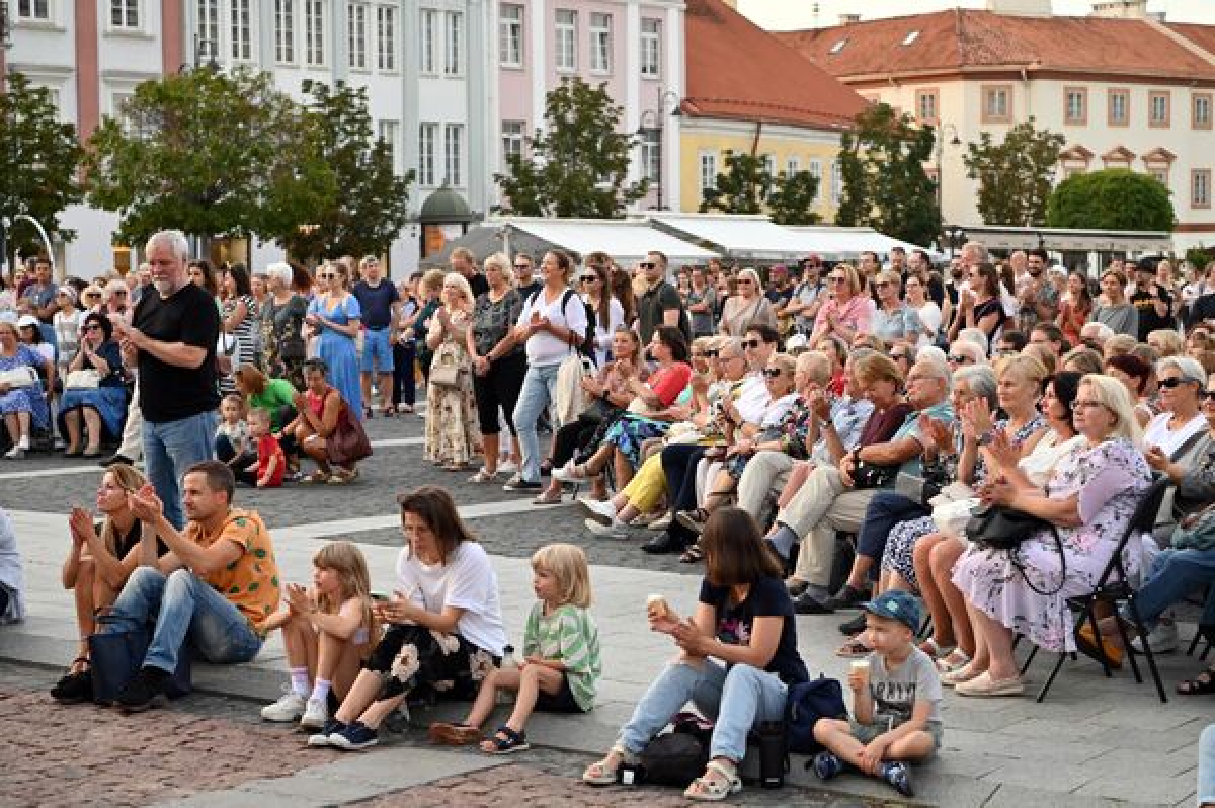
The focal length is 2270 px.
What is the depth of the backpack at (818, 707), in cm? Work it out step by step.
Edge pixels: (814, 678), (814, 753)
Real size ≈ 28.4 cm
Size in pixels = 753 - 678 = 75 px
Depth = focal length × real size / size in pixels = 2270 × 28.4 / 75 = 859.6 cm
